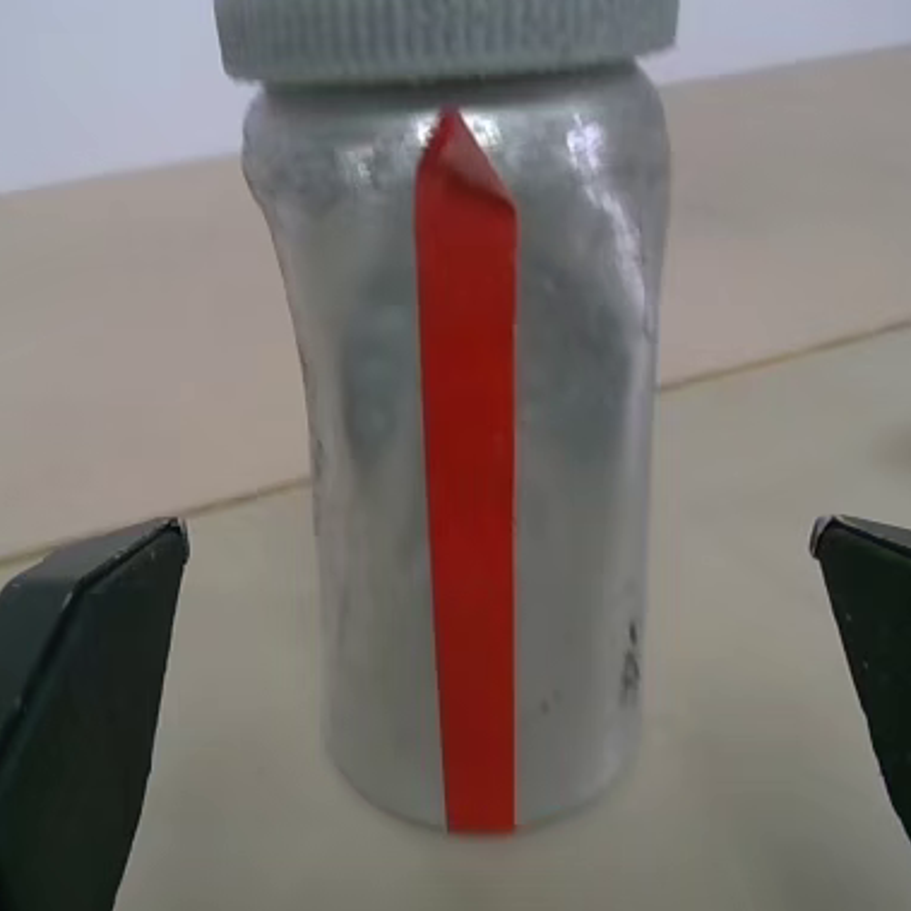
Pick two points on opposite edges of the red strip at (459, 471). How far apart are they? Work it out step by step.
Real size ≈ 1.0 cm
Opposite edges: (426, 471), (513, 471)
Apparent size = 513 − 426 = 87 px
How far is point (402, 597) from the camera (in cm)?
12.6
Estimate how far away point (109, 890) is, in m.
0.076
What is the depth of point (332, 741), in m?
0.158
